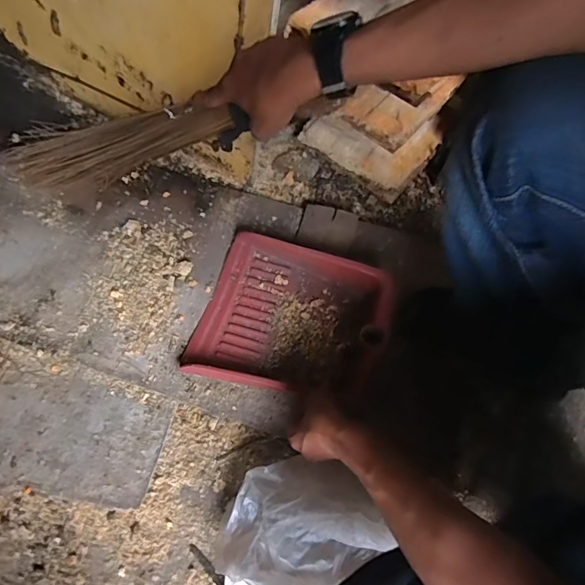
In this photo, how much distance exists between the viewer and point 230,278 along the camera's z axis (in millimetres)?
729

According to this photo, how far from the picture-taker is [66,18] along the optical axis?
2.695 feet

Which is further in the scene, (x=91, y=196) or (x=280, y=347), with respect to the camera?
(x=91, y=196)

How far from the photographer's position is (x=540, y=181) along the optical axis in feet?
1.090

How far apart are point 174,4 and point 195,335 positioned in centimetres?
51.1

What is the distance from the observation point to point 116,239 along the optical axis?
2.493 ft

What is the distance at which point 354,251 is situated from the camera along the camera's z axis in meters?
0.757

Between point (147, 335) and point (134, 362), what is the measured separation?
4.8 centimetres

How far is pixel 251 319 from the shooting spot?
69.1 cm

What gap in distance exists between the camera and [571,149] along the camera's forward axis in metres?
0.313

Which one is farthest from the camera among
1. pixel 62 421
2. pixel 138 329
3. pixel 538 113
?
pixel 138 329

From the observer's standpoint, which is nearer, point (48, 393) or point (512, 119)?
point (512, 119)

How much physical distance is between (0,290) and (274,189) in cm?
51.4

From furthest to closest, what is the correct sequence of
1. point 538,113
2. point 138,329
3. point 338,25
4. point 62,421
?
point 138,329 > point 62,421 > point 338,25 > point 538,113

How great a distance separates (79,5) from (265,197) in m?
0.466

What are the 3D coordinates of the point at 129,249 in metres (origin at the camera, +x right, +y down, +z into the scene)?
(-0.287, -0.075, 0.751)

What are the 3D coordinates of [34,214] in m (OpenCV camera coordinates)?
(-0.475, -0.143, 0.783)

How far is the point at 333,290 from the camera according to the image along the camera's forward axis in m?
0.721

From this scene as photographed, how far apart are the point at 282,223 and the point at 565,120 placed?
532 millimetres

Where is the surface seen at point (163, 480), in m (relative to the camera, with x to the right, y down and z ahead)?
(-0.181, 0.262, 0.574)

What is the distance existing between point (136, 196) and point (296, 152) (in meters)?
0.322

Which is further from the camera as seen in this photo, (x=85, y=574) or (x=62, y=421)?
(x=62, y=421)

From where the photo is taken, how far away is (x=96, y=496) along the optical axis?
0.533 meters
